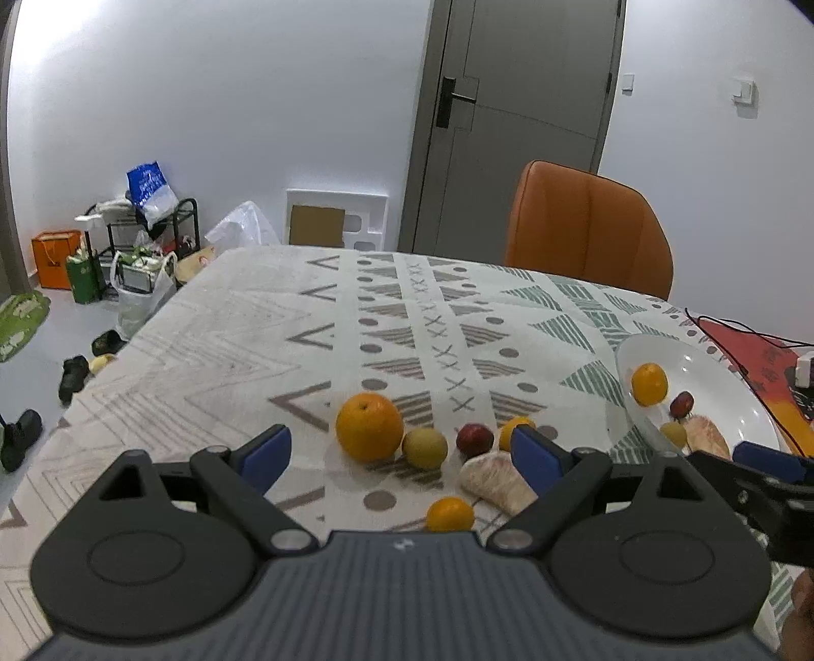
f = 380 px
> If a gradient fades the image to black at its top edge, which of the orange chair located at column 584, row 234 or the small orange located at column 451, row 514 would be dimmed more?
the orange chair
> Sweeping the orange chair located at column 584, row 234 away from the yellow-green fruit located at column 425, row 448 means moving it which way in the image, left or right?
right
> Suppose the image is mirrored so that its left and right trade places. Is the rack located at column 137, row 238 then on the right or left side?
right
